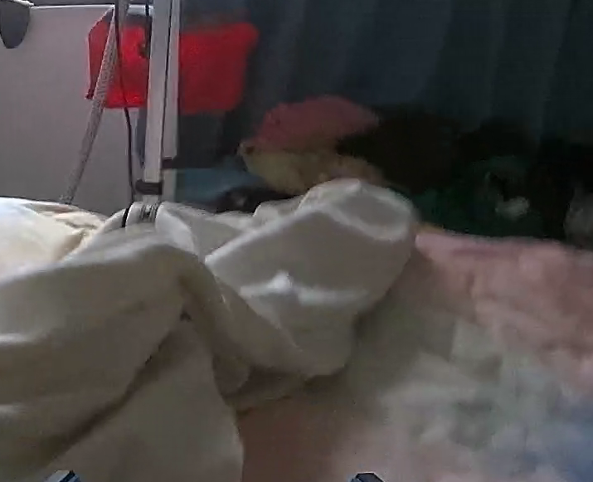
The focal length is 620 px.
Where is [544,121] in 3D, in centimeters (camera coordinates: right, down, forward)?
(75.1, -37.3, 174.4)

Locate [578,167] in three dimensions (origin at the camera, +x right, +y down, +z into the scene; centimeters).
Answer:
(88.3, -24.6, 178.6)

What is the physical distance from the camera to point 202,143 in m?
1.482

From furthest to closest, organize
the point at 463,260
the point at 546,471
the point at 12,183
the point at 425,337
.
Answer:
1. the point at 12,183
2. the point at 463,260
3. the point at 425,337
4. the point at 546,471

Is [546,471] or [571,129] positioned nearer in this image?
[546,471]

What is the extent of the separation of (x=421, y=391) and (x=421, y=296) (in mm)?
139

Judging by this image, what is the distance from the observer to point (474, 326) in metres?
0.557

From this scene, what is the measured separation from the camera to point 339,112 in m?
1.535

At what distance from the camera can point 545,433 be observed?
1.417 feet

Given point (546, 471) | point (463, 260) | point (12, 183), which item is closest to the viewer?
point (546, 471)

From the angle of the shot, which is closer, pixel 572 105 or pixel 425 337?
pixel 425 337

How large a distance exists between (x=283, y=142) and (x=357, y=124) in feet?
0.700

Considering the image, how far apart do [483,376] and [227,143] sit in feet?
3.670

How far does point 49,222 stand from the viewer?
0.596 m

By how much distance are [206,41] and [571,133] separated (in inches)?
46.67

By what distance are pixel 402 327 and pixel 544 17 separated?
1.471 m

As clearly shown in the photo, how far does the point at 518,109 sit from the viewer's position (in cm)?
171.7

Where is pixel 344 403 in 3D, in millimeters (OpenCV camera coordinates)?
(36, 116, 435)

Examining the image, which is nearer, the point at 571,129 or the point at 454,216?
the point at 454,216

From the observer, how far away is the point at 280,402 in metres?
0.418

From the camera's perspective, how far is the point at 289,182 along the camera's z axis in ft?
4.233

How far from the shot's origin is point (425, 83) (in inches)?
64.72

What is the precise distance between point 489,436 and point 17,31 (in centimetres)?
148.2
